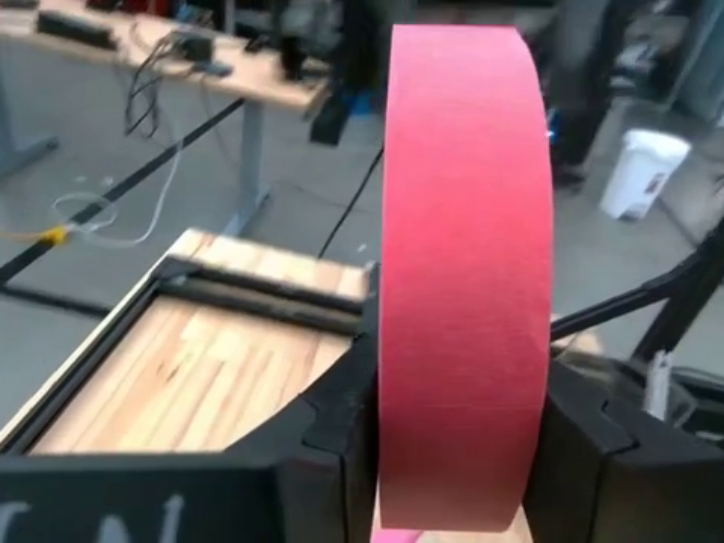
Q: Find the distance between point <58, 217> and point <711, 150>. [cm] No need to be exact. Write numbers in words.
A: Six hundred three centimetres
Q: depth from camera for point <257, 101>
[cm] No need to be exact. Write numbers in words.
A: Two hundred fourteen centimetres
Q: Estimate depth: point <58, 217>. [cm] No need to be exact. Write numbers in words.
A: Two hundred twenty-nine centimetres
Q: Measured from the camera, is point <625, 278> farther than point <83, 319>?
A: Yes
Q: I'm checking: point <213, 124> further than 500 centimetres from the camera?
A: No
Q: What's the z-distance of point <711, 150> from the camera? [cm] No need to be exact. Write numbers in words.
A: Five hundred ten centimetres
Q: Let me know whether point <512, 445> is farther from the camera than 4 centimetres.
A: Yes
